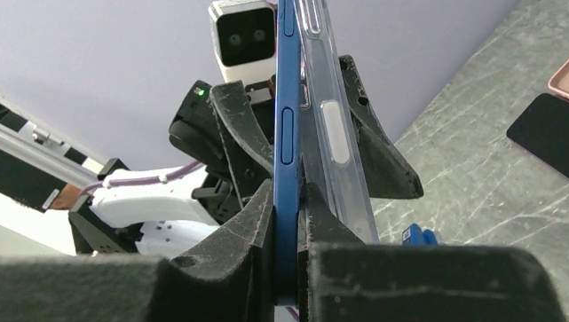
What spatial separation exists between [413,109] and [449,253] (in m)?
0.749

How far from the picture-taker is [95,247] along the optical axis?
528 millimetres

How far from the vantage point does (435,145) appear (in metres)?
0.620

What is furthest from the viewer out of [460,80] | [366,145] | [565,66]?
[460,80]

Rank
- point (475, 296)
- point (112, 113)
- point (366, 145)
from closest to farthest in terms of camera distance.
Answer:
1. point (475, 296)
2. point (366, 145)
3. point (112, 113)

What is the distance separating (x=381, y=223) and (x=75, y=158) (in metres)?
0.653

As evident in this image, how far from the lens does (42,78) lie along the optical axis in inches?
29.55

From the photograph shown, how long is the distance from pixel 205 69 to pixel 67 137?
0.327 metres

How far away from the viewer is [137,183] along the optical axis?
0.478 m

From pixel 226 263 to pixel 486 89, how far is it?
0.611 meters

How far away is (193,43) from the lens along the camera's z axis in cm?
70.4

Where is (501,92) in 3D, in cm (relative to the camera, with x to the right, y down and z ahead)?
(31.8, -9.9, 53.7)

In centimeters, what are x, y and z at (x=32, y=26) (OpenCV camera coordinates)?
(-45.4, -24.4, 70.6)

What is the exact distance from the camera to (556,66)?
0.468 meters

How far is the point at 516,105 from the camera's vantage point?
1.636 ft

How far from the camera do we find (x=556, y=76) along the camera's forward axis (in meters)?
0.446

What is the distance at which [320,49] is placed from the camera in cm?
13.2

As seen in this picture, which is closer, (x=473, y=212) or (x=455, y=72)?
(x=473, y=212)

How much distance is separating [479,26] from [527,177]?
0.361m

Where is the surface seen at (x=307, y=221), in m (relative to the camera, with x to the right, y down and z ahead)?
(0.006, 0.015, 0.100)

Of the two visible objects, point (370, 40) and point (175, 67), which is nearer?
point (370, 40)

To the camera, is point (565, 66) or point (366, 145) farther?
point (565, 66)

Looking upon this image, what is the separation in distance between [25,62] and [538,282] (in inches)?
35.11
